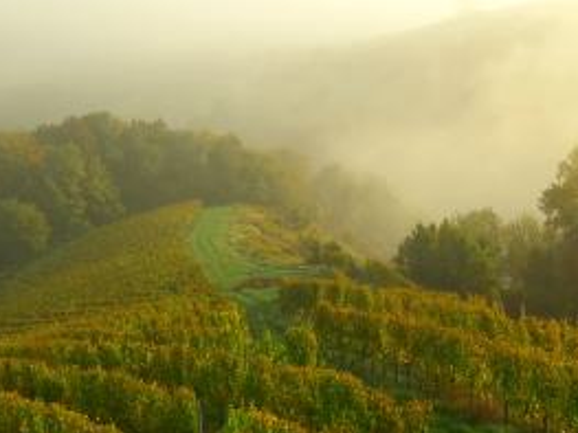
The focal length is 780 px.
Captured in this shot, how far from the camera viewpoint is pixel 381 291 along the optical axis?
165 feet

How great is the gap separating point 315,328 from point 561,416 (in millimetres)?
17787

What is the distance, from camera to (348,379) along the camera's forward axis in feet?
97.5

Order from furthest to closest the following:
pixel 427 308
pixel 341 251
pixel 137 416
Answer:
1. pixel 341 251
2. pixel 427 308
3. pixel 137 416

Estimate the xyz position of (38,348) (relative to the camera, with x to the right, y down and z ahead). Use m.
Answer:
(-13.28, 7.10, 44.45)

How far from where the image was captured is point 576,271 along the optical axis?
196ft

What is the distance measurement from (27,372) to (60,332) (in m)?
13.9

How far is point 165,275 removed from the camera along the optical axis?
68636 millimetres

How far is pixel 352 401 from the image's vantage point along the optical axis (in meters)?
28.4

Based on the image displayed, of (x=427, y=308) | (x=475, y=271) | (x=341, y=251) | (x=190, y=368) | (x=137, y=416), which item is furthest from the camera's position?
(x=341, y=251)

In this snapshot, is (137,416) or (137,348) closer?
(137,416)

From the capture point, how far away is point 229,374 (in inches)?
1316

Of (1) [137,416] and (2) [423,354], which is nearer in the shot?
(1) [137,416]

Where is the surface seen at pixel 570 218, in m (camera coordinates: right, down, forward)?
(25.21, 0.27, 67.61)

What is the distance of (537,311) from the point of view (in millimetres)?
63196

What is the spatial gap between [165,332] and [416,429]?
67.6 ft

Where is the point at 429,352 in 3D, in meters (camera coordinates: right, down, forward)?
(6.48, 6.23, 35.36)

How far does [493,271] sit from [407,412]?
4059cm

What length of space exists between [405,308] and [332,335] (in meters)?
5.71

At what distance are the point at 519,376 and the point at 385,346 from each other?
8.55 meters

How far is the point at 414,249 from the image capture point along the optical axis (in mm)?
69460

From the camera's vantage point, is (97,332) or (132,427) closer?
(132,427)

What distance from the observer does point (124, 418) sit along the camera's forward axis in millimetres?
30617
